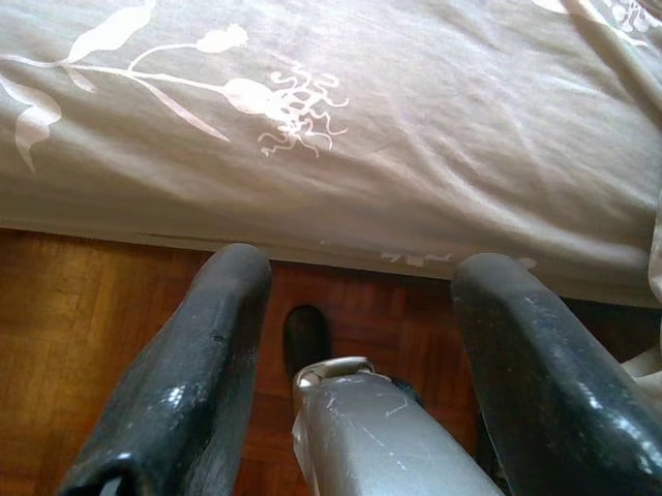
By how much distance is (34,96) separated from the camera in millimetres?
239

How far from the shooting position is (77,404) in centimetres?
64.8

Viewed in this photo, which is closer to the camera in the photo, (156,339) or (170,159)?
(156,339)

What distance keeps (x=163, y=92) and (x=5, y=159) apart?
10.9 centimetres

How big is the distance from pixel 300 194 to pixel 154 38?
0.406 feet

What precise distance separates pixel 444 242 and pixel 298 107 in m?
0.124

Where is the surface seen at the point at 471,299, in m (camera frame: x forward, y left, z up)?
(0.092, -0.030, -0.010)

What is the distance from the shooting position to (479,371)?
3.54 inches

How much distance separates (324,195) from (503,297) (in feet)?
0.605

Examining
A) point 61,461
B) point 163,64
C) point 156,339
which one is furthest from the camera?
point 61,461

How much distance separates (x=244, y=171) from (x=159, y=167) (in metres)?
0.052

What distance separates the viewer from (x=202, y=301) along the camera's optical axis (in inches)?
2.80

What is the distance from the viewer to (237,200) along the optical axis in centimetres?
26.0

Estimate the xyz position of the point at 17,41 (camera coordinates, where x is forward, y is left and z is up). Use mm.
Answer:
(237, 181, 120)

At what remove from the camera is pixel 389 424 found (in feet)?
0.711

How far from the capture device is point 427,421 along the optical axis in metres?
0.230

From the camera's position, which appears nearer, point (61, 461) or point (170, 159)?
point (170, 159)

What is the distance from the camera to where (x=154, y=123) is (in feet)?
0.794

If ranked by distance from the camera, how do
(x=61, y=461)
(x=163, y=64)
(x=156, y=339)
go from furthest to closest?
1. (x=61, y=461)
2. (x=163, y=64)
3. (x=156, y=339)

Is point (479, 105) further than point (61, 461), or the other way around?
point (61, 461)

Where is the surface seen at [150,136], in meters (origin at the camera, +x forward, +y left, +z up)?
(0.244, 0.108, 0.067)

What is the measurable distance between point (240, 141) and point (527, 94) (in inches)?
6.86

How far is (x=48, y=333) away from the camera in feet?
2.146
